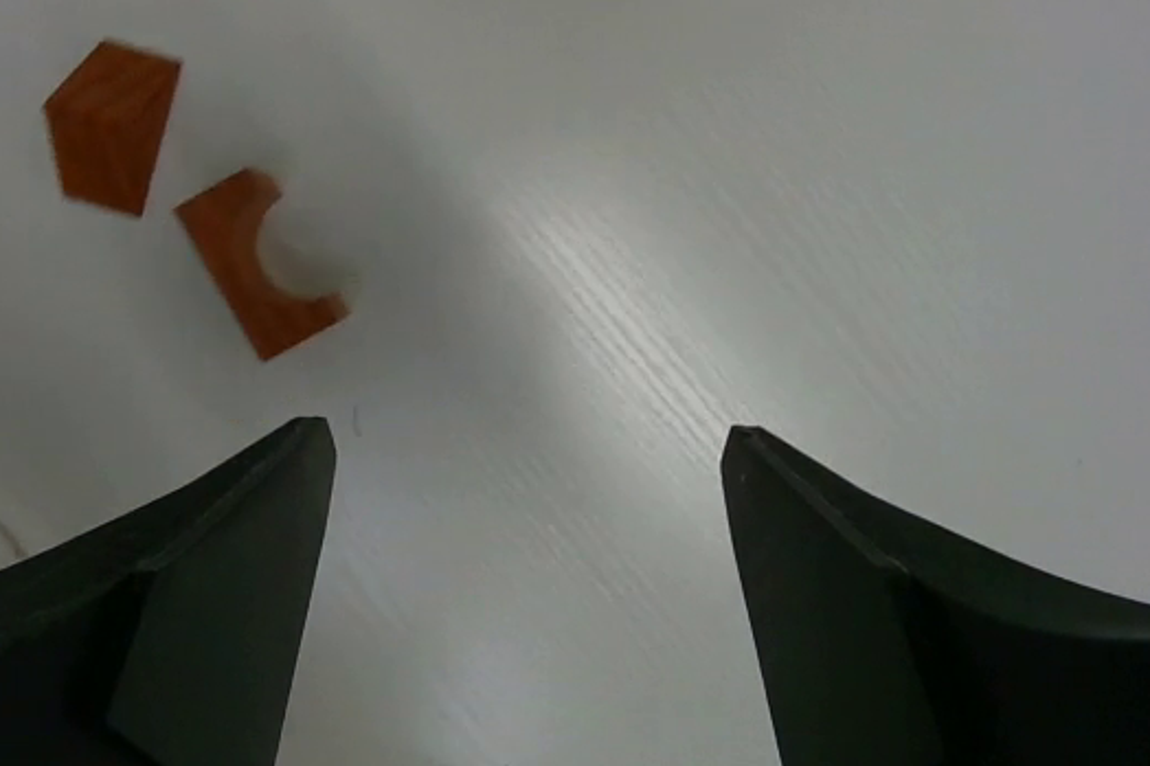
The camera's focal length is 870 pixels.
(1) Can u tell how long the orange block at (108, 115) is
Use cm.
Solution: 5.7 centimeters
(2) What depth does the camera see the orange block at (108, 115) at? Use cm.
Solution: 28.3 centimeters
